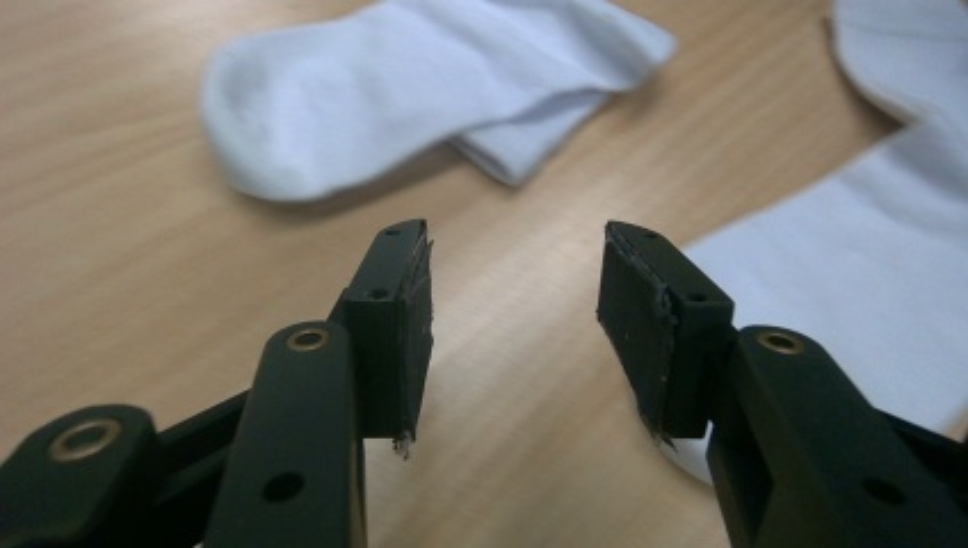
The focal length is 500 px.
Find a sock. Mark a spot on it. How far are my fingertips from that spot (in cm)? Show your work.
Where the fingertips would meet: pixel (528, 283), depth ~ 11.2 cm
Sock: pixel (334, 97), depth ~ 17.5 cm
Ahead = object depth - fingertip depth = 17.5 - 11.2 = 6.3 cm
Right of the fingertips ~ -6.3 cm
Down from the fingertips ~ -6.5 cm
Distance = sqrt(ahead**2 + right**2 + down**2) = sqrt(6.3**2 + (-6.3)**2 + (-6.5)**2) = 11.0 cm
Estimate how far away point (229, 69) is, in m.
0.170
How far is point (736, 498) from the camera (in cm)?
7.1
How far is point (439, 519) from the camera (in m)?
0.125
